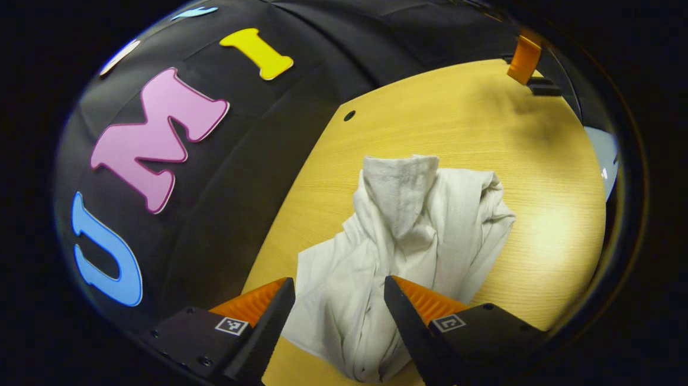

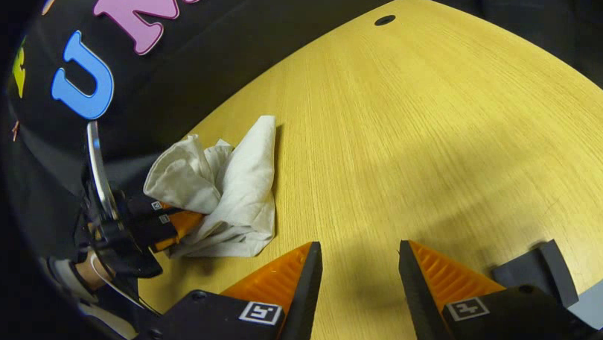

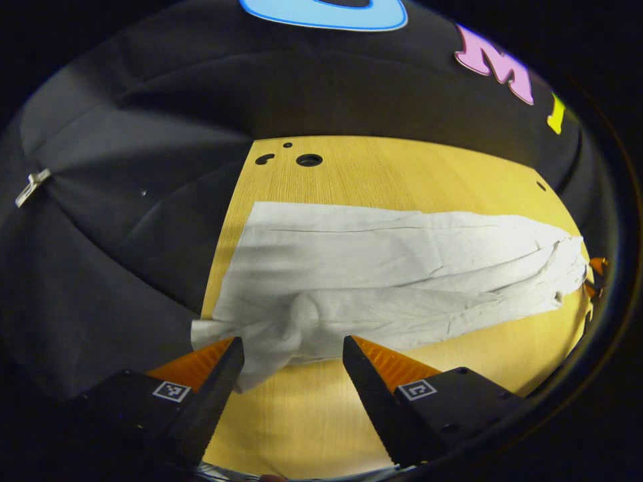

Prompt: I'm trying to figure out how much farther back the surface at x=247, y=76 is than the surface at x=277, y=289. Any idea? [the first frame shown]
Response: About 31.5 cm.

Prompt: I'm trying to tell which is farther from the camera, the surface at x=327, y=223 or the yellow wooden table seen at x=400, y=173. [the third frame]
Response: The yellow wooden table seen at x=400, y=173 is the farther one.

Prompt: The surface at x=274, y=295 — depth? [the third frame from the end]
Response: It's 9.6 cm away.

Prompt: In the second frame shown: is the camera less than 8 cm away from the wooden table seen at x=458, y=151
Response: No.

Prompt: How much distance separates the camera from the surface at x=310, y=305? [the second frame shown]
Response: 9.8 cm or so.

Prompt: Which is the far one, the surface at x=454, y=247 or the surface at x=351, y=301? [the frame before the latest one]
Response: The more distant is the surface at x=351, y=301.

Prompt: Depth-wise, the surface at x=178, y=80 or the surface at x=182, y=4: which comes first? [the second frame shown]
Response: The closer one is the surface at x=182, y=4.

